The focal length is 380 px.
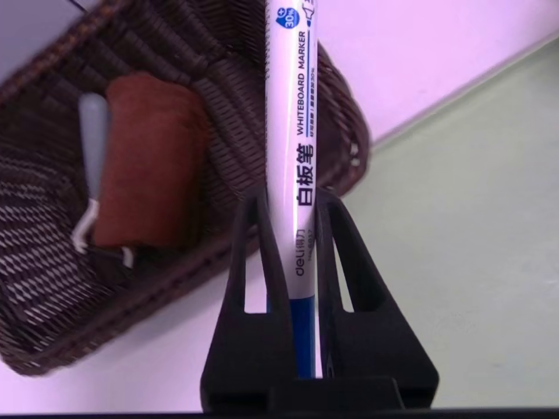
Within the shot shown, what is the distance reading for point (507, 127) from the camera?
0.930 feet

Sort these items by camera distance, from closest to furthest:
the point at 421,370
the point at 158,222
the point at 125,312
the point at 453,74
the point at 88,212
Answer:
1. the point at 421,370
2. the point at 125,312
3. the point at 158,222
4. the point at 453,74
5. the point at 88,212

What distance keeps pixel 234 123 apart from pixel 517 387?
0.294 meters

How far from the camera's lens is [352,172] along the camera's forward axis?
213 millimetres

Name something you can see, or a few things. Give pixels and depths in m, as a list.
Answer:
- white marker (290, 116): 0.114 m

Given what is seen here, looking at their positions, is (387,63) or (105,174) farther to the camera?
(387,63)

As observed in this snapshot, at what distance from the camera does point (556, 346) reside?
0.866 ft

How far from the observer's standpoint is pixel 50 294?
306mm

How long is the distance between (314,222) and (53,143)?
1.014 ft

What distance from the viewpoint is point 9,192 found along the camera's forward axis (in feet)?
1.065

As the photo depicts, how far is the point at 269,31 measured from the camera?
11.4 centimetres

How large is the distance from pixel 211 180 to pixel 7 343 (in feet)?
0.641

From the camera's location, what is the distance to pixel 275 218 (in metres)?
0.118

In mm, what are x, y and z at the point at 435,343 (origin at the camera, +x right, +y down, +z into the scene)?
(116, 99, 283)

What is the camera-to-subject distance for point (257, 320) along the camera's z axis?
8.4 cm

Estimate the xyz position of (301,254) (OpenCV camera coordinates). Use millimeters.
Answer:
(7, 14, 117)

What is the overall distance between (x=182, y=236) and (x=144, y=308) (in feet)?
0.231

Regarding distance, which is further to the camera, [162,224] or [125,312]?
[162,224]
